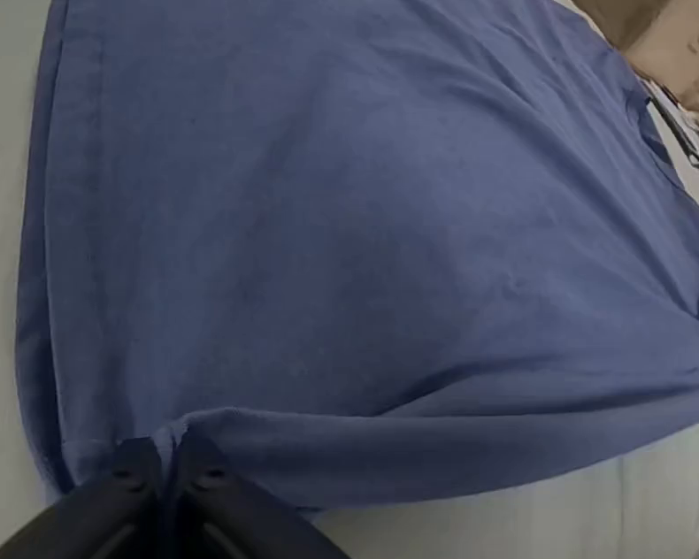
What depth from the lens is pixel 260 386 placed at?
16.2 centimetres

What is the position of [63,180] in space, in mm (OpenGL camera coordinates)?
(-100, 35, -154)

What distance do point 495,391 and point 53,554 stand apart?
17.6 cm

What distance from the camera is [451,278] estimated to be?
0.738 feet

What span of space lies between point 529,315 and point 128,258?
185 mm

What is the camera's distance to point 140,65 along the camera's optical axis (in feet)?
0.64

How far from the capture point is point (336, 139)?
0.749ft

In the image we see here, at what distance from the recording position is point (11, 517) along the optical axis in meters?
0.11

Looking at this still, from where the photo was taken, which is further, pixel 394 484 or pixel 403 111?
pixel 403 111

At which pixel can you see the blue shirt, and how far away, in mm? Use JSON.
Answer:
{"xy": [331, 171], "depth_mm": 218}

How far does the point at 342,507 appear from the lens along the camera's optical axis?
159 millimetres

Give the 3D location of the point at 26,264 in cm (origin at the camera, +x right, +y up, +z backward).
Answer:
(-10.2, 0.3, -13.7)

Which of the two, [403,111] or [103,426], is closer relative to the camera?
[103,426]

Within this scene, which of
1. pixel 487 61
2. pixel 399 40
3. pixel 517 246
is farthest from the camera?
pixel 487 61

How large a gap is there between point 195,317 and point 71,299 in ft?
0.14

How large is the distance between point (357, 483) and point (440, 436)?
35 mm

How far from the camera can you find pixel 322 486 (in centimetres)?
15.5

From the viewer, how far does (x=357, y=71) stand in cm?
26.2
